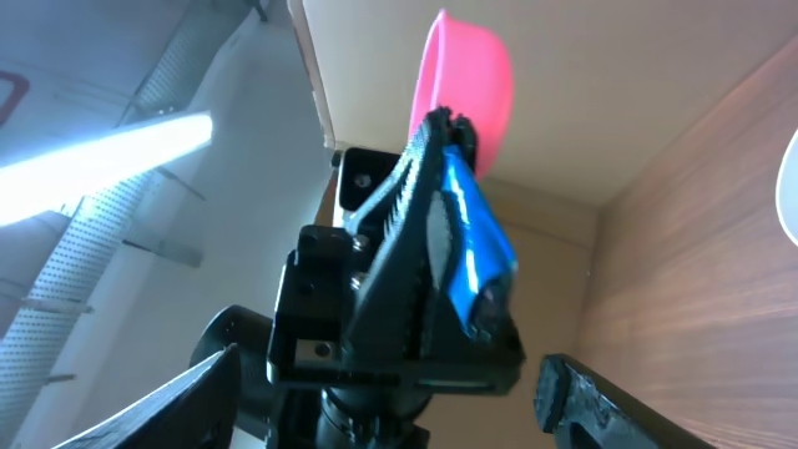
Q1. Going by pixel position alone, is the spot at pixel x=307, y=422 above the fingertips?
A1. No.

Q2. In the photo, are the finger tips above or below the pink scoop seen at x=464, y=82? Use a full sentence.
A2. In the photo, the finger tips are below the pink scoop seen at x=464, y=82.

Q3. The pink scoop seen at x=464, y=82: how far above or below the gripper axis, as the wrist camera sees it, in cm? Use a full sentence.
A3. In end-effector coordinates, the vertical delta from the gripper's pointing axis to the pink scoop seen at x=464, y=82 is 6cm up.

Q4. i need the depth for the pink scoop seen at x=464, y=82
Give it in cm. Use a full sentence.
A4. Along the camera's viewing axis, the pink scoop seen at x=464, y=82 is 14cm out.

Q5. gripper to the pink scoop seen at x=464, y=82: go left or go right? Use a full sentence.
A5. Relative to my fingers, the pink scoop seen at x=464, y=82 is on my right.

